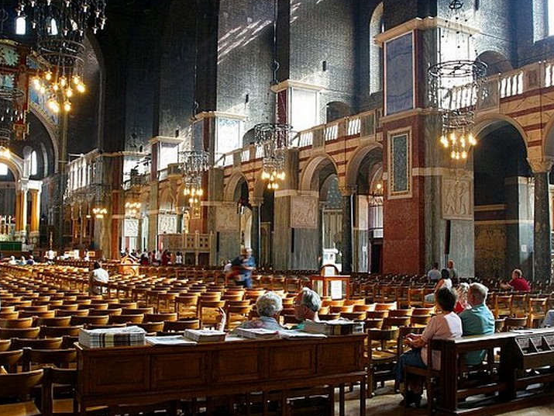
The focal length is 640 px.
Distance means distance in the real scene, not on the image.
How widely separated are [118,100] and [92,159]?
5.20 metres

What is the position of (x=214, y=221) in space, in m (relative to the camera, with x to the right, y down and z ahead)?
(-3.02, 0.65, 30.62)

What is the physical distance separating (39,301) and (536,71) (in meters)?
13.9

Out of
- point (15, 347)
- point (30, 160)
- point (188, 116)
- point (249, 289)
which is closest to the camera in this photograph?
point (15, 347)

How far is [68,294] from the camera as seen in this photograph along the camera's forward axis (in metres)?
12.0

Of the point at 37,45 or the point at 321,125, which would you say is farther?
the point at 321,125

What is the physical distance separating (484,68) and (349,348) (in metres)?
12.9

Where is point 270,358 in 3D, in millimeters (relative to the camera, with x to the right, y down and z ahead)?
(-54, 1160, 4927)

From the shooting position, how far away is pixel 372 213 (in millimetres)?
28608

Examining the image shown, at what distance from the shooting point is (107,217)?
41.2 meters

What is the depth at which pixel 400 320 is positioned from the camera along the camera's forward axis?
27.2ft

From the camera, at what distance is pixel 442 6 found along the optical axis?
19.7m

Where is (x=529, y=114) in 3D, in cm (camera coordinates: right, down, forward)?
(697, -258, 1750)

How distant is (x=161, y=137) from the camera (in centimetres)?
3710

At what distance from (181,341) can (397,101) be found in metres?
16.7

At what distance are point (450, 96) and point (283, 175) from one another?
6681mm

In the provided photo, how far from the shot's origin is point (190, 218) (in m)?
32.5

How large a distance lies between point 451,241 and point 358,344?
1459 centimetres

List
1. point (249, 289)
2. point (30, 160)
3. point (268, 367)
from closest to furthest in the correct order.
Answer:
point (268, 367), point (249, 289), point (30, 160)

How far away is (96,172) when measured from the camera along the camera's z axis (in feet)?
139

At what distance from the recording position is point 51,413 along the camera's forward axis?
4.42 m

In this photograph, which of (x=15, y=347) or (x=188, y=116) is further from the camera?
(x=188, y=116)

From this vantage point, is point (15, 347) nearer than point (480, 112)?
Yes
